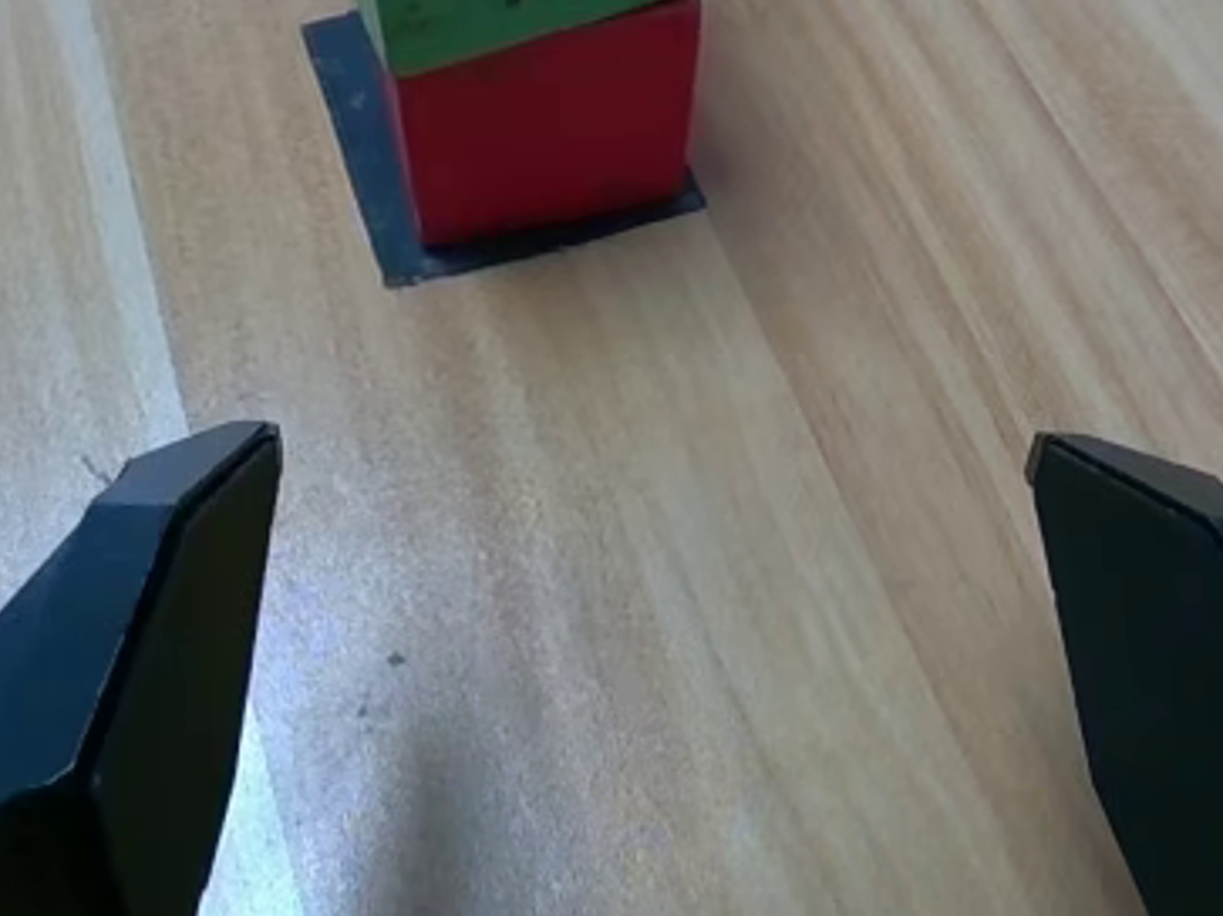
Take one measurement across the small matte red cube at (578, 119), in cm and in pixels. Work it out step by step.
Physical span ~ 4.1 cm
Opposite edges: (407, 166), (693, 89)
Apparent span = sqrt((693 - 407)**2 + (166 - 89)**2) = 296 px
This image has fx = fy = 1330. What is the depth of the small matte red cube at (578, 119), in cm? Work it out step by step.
Depth = focal length * physical span / apparent span = 1330 * 4.1 / 296 = 18.4 cm
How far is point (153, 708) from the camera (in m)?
0.09
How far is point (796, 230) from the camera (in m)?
0.20
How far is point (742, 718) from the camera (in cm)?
16.5
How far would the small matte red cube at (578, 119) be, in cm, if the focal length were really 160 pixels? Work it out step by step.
Depth = focal length * physical span / apparent span = 160 * 4.1 / 296 = 2.2 cm
